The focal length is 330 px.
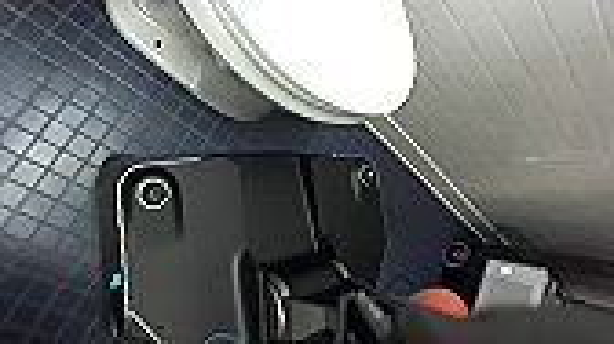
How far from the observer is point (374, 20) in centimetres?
66.1

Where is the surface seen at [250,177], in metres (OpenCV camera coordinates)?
(-0.118, -0.007, 0.744)

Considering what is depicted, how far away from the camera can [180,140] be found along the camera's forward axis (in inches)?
34.78

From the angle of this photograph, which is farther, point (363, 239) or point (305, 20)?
point (363, 239)

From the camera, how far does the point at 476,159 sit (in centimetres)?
125.0

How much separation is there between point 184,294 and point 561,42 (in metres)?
0.927

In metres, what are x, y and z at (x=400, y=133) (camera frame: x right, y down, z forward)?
(0.395, -0.190, 1.318)

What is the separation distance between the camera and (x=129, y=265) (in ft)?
1.779

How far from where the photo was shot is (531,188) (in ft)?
4.122

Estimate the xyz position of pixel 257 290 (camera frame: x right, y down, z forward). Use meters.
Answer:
(-0.085, 0.211, 0.626)

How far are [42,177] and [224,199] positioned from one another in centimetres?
42.1

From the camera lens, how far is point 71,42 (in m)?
0.752

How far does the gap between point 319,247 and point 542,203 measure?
1.068 metres

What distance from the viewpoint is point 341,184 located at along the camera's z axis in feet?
2.737

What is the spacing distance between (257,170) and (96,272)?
0.449 meters

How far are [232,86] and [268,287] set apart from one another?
0.538 metres

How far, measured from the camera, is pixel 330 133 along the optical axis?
1202 mm

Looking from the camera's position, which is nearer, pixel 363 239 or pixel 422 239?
pixel 363 239

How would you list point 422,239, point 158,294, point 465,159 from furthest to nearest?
1. point 422,239
2. point 465,159
3. point 158,294

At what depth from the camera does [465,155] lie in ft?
4.154

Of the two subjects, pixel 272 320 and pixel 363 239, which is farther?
pixel 363 239

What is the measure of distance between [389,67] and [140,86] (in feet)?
2.009

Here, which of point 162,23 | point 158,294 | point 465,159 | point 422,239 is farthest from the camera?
point 422,239
